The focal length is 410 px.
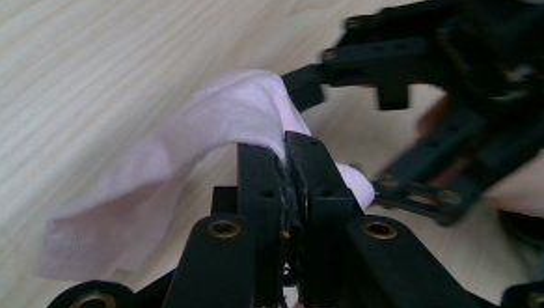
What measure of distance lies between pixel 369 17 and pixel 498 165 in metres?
0.094

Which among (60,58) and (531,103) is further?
(60,58)

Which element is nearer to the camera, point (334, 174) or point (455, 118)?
point (334, 174)

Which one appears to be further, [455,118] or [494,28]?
[455,118]

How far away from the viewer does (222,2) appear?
0.278 meters

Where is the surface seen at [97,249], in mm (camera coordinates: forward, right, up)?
(191, -85, -46)

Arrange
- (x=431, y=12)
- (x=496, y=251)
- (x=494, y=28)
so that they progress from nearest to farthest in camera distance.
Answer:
1. (x=494, y=28)
2. (x=431, y=12)
3. (x=496, y=251)

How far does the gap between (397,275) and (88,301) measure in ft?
0.154

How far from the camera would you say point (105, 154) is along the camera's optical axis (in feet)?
0.686

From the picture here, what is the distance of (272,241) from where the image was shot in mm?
82

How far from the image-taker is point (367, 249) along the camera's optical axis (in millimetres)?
69

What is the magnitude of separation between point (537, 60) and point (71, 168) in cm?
20.8

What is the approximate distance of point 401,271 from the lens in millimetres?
64

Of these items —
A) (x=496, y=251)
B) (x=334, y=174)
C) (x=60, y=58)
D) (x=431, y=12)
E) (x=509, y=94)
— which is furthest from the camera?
(x=496, y=251)

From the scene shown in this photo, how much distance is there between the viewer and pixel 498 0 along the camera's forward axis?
0.144 meters

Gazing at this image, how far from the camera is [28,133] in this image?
0.643 ft

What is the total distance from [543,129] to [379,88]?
0.241 ft

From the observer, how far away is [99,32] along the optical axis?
0.760 feet

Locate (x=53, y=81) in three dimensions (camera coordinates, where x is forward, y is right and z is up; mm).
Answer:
(210, -119, 40)

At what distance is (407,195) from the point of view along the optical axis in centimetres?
16.3

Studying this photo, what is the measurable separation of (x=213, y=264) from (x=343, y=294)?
0.097ft

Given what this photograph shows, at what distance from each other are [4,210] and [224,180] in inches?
4.38

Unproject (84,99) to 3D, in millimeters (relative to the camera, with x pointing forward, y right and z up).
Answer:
(214, -103, 30)
